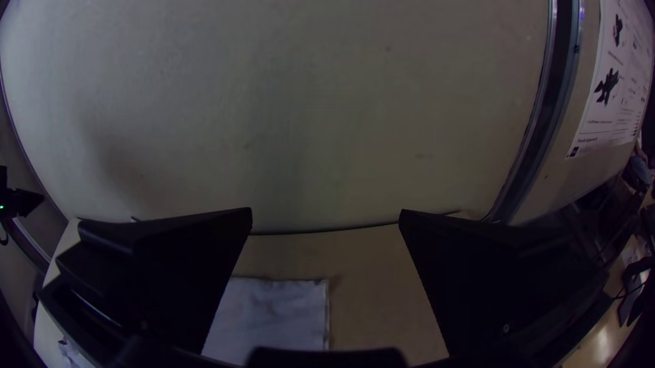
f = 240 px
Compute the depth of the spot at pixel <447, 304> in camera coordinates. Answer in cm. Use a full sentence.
Looking through the camera, the spot at pixel <447, 304> is about 6.1 centimetres away.
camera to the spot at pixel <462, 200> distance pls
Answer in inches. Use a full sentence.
Measured from the camera, the spot at pixel <462, 200> is 16.2 inches away.
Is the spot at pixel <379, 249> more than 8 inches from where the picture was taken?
yes
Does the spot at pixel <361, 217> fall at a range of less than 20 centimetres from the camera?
no
